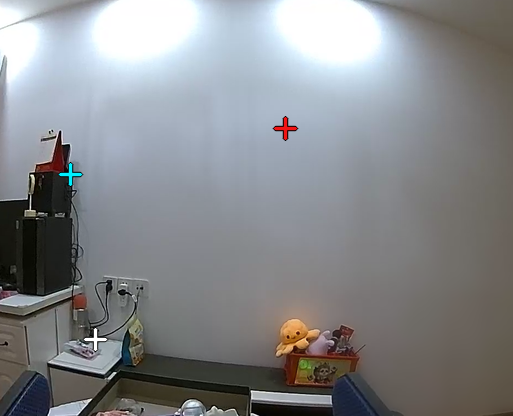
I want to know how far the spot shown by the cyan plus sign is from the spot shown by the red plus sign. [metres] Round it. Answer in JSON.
{"value_m": 1.1}
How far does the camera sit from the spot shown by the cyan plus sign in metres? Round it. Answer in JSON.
{"value_m": 1.6}
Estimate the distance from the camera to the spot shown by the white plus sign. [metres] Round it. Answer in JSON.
{"value_m": 1.5}
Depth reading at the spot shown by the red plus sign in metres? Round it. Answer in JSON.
{"value_m": 1.6}
